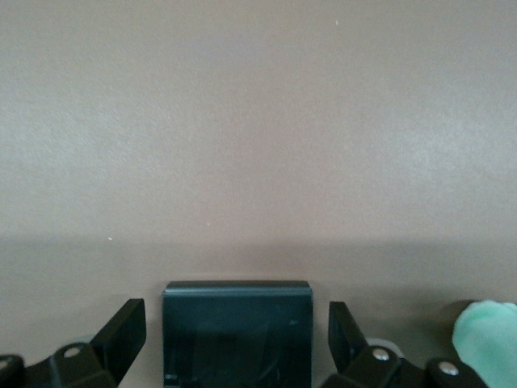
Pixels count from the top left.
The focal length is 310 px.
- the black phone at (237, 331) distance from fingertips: 0.6 inches
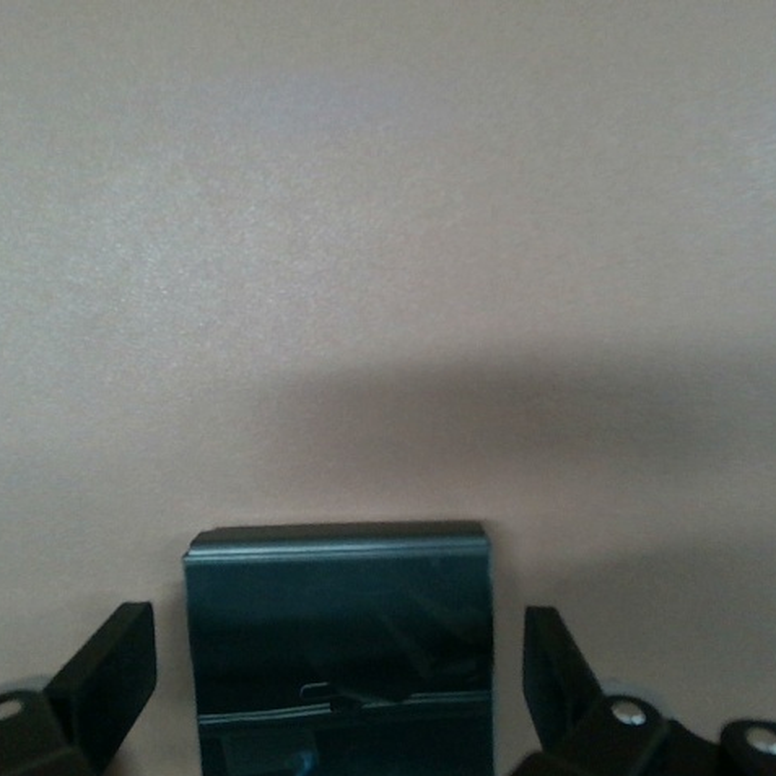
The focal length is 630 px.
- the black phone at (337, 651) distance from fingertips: 0.7 inches
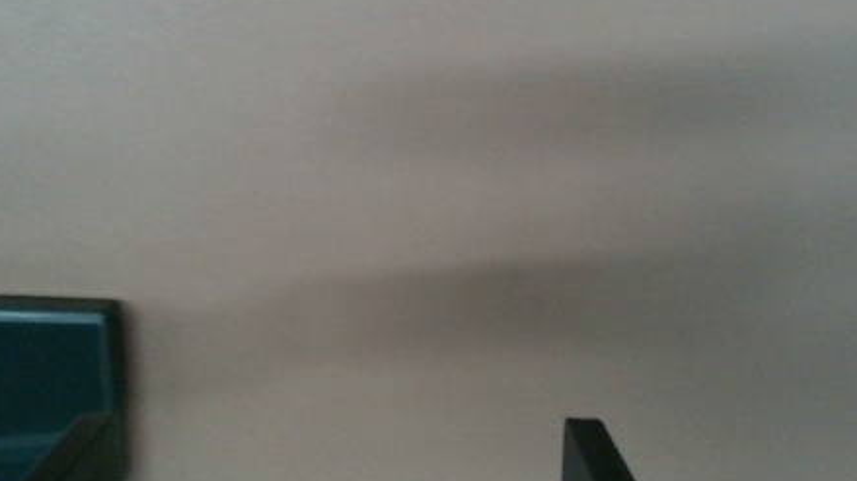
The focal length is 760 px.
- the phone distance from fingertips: 7.1 inches
